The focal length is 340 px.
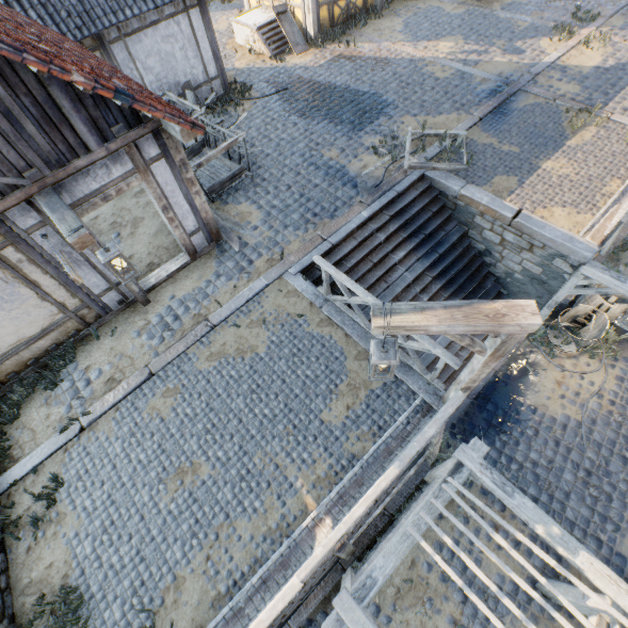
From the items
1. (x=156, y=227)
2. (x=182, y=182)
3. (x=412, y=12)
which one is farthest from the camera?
(x=412, y=12)

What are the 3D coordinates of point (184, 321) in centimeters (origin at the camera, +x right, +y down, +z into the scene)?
(-267, 16, 703)

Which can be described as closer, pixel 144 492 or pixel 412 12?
pixel 144 492

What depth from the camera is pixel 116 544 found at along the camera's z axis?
16.7ft

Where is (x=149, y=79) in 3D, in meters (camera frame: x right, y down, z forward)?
(-4.70, -6.71, 9.73)

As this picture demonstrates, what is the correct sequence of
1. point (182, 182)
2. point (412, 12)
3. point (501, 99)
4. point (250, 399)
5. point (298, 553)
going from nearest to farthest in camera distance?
point (298, 553)
point (250, 399)
point (182, 182)
point (501, 99)
point (412, 12)

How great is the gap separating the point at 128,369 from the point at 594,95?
14.0 m

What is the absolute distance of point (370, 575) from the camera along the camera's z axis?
4.85 m

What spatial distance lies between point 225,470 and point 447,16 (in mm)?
17152

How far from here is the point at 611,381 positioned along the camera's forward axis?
887 centimetres

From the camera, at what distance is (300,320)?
22.3 ft

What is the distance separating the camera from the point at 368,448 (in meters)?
5.47

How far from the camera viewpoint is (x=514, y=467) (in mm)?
8055

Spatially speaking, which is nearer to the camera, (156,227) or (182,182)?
(182,182)

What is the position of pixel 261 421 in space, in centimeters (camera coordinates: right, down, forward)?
(-90, 185, 583)

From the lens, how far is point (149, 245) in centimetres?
824

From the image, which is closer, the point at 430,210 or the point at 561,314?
the point at 430,210

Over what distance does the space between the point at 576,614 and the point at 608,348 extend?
710 cm

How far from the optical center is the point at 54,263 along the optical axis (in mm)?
5753

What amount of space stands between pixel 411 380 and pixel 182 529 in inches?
169

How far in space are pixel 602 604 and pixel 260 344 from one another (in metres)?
6.11

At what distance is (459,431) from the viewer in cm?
857

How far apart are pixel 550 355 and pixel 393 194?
605 centimetres
